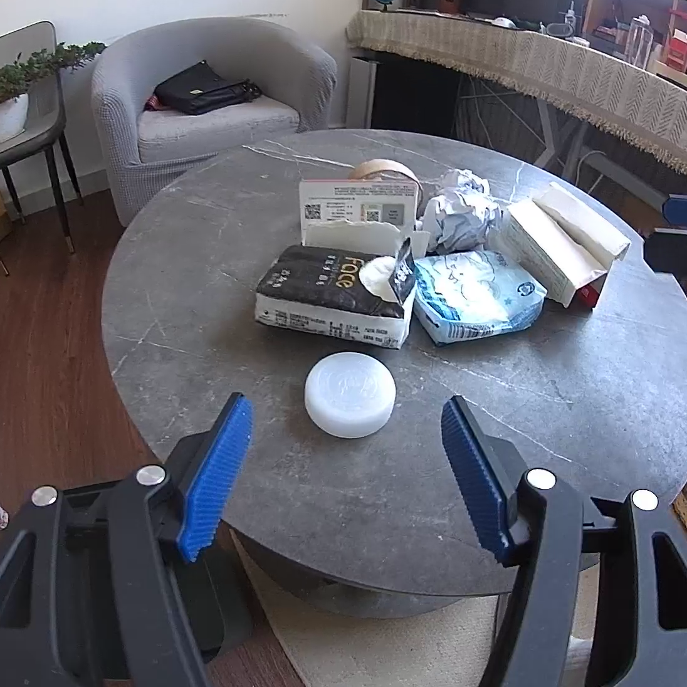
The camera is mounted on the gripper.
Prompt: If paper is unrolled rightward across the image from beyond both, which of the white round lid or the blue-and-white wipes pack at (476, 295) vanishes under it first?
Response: The white round lid

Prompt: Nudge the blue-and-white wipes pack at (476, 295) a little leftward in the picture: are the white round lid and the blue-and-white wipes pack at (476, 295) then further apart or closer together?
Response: Closer together

